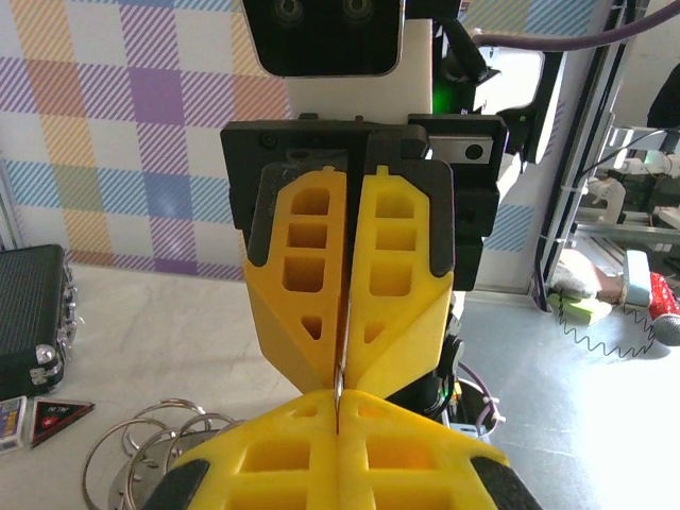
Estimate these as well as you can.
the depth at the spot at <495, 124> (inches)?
6 inches
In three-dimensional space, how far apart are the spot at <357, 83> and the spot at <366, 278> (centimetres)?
7 centimetres
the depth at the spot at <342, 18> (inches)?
4 inches
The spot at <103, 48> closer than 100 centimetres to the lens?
Yes
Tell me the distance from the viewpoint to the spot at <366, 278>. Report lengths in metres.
0.10 metres
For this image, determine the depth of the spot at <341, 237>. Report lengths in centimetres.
11 centimetres
